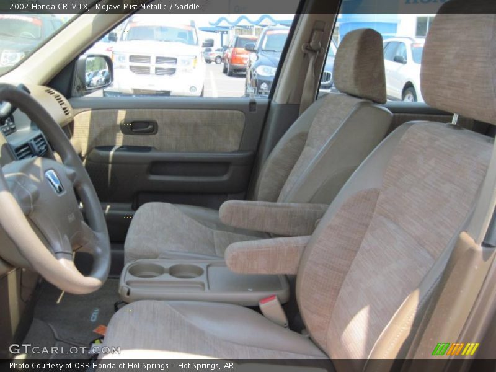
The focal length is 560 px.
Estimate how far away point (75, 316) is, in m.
2.355
